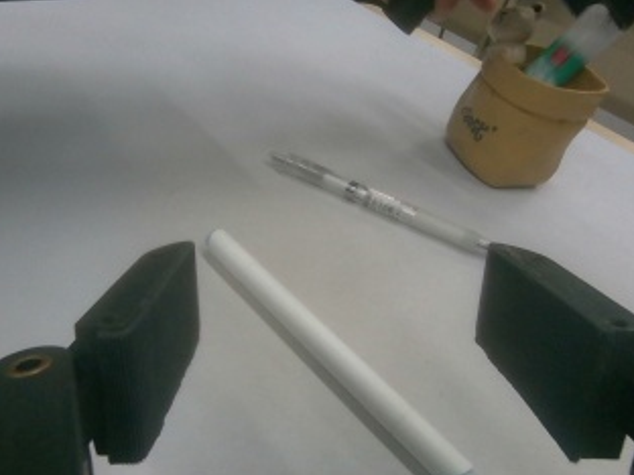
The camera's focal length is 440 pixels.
**how far between point (163, 53) and the white stick at (326, 352)
A: 0.07m
B: 0.62m
C: 0.30m
D: 0.15m**
C

**How much distance separates the camera from the white stick at (326, 352)?
A: 0.03m
B: 0.18m
C: 0.06m
D: 0.10m**
B

**Tell me the distance from the viewpoint to point (411, 275).
A: 0.12m
B: 0.24m**
B

**For this image, determine the depth of point (620, 116).
A: 1.54m
B: 3.19m**
A

